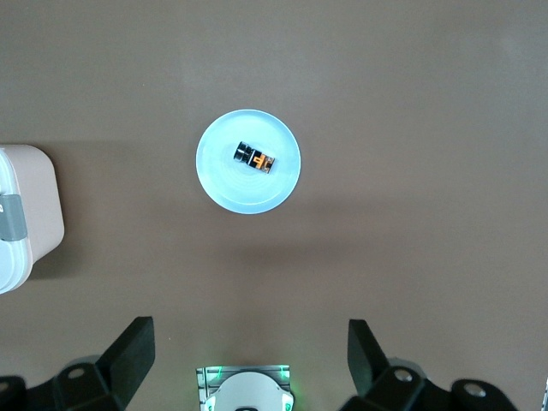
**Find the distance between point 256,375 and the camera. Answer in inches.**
Close to 27 in.

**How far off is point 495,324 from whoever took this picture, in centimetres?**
Maybe 69 cm.

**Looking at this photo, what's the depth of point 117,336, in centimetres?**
Depth: 68 cm.

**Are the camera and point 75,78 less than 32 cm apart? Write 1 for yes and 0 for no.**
0

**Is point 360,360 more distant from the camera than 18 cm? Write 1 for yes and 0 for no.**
0

